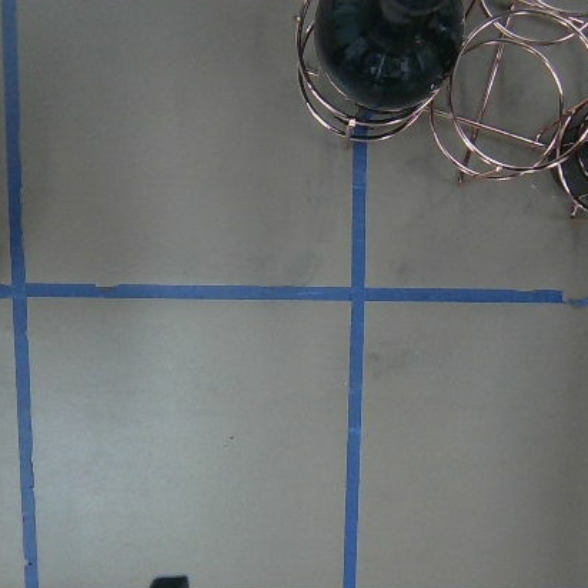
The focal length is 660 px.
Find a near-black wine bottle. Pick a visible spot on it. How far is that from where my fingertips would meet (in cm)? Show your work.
Where the fingertips would meet: pixel (388, 586), depth ≈ 16.0 cm
Near-black wine bottle: pixel (387, 53), depth ≈ 29.3 cm
Ahead = object depth - fingertip depth = 29.3 - 16.0 = 13.3 cm
Right of the fingertips ≈ 0.9 cm
Down from the fingertips ≈ -18.7 cm
Straight-line distance = √(ahead² + right² + down²) = √(13.3² + 0.9² + (-18.7)²) = 23.0 cm
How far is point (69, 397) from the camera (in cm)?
48.4
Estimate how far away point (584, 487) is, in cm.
51.4
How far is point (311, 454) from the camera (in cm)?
49.9
